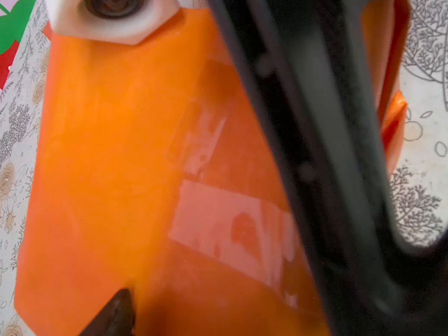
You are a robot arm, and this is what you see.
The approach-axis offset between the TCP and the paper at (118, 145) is 4 cm.
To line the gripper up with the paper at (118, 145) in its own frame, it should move 4 cm to the left and 4 cm up.
